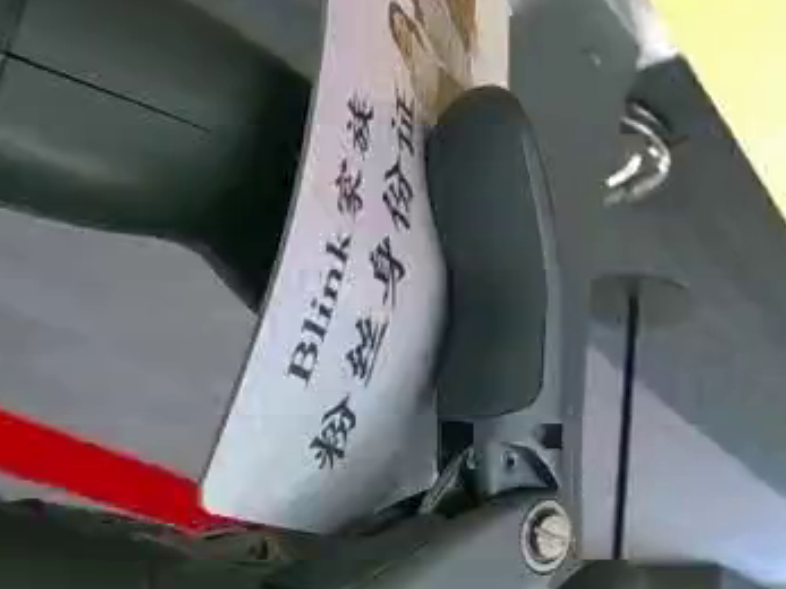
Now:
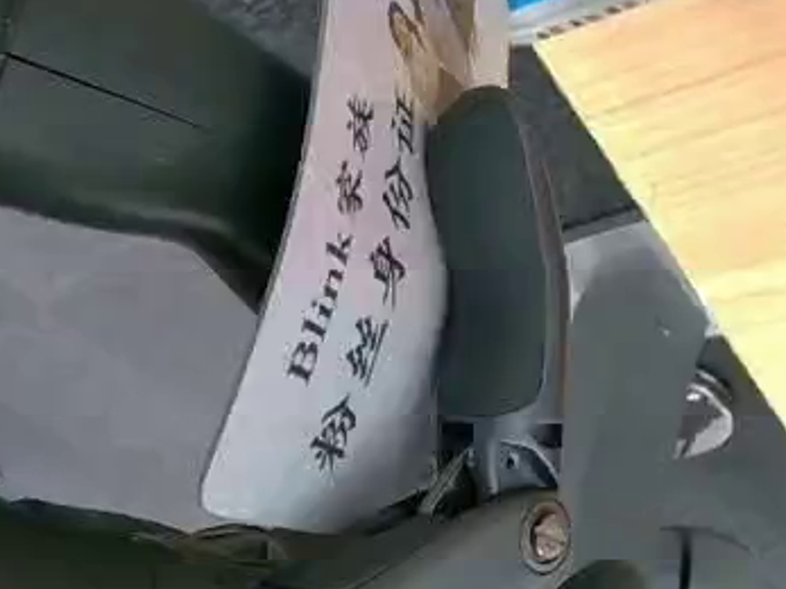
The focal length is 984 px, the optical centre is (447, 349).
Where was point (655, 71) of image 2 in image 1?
out of view
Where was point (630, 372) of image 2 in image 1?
[561, 100]
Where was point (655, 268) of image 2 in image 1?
out of view
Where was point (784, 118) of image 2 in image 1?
out of view
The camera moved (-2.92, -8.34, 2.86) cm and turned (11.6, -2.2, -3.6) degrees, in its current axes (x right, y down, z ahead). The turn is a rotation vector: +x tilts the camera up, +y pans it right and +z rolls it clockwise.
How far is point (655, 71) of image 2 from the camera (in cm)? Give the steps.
Match in image 1: out of view, so can't triangulate
Depth by eye ≈ 22.6 cm
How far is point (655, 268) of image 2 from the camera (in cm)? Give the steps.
Match in image 1: out of view, so can't triangulate
Depth by eye ≈ 141.3 cm
